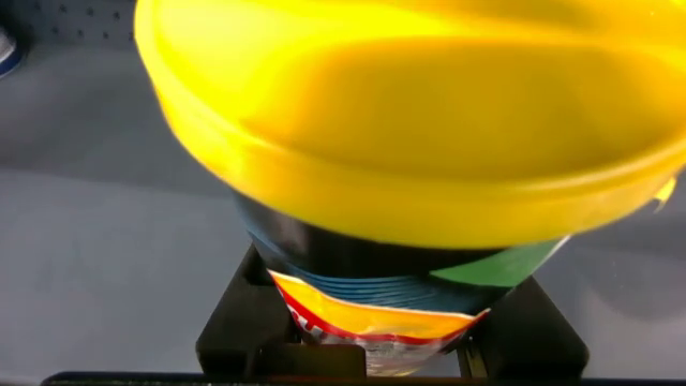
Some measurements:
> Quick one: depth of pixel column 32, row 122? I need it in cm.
30.4 cm
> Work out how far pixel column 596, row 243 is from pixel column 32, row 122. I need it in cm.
47.6 cm
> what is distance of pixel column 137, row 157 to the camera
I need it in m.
0.292 m
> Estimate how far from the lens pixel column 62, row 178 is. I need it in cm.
27.6 cm
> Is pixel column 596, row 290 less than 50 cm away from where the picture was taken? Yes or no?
yes
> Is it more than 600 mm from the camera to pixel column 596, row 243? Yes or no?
no
